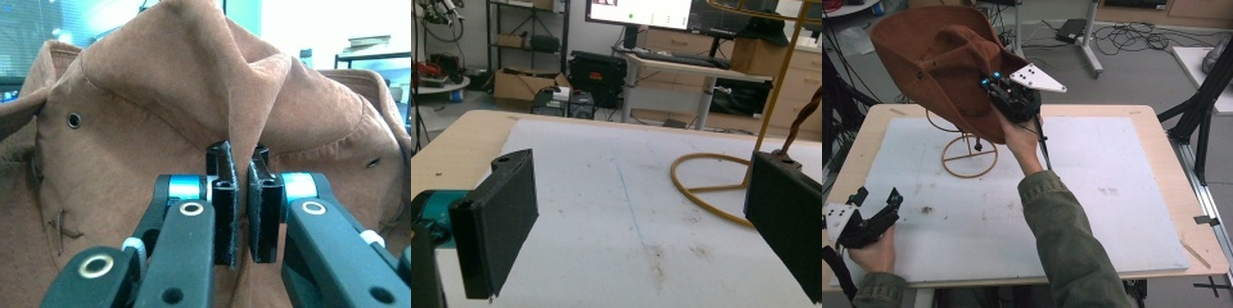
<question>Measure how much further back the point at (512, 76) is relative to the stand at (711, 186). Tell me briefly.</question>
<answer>The gap is 202 centimetres.</answer>
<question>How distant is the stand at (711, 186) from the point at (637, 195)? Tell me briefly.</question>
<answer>Straight line: 10 centimetres.</answer>
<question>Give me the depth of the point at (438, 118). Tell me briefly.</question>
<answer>The depth is 209 centimetres.</answer>
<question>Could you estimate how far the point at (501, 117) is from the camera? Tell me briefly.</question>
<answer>48 centimetres.</answer>
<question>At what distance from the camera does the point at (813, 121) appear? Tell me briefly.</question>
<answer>It's about 288 centimetres away.</answer>
